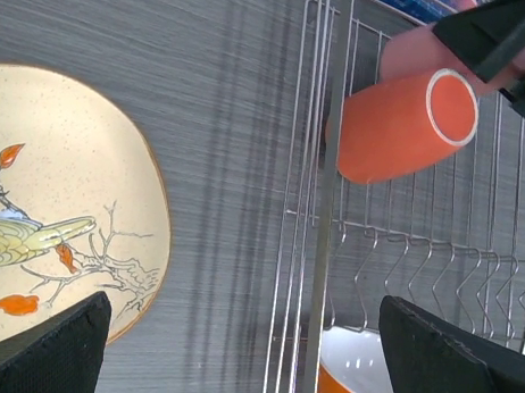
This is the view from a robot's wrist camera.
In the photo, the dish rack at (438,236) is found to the right of the gripper.
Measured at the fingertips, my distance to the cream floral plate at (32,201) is 22 cm.
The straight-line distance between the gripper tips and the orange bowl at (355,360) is 25 cm.
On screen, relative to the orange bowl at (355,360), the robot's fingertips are higher.
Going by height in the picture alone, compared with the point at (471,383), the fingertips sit higher.
